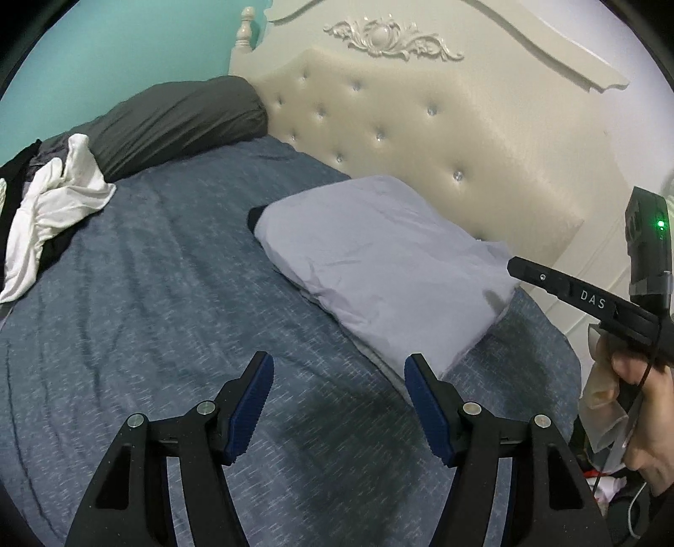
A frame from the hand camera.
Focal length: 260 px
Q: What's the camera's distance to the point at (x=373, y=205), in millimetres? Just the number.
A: 376
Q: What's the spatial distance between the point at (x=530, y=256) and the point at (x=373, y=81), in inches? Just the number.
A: 19.2
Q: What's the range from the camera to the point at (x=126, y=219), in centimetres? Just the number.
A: 40.1
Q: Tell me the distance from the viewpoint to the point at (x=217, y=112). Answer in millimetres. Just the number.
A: 572
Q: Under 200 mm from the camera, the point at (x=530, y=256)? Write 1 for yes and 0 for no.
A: 0
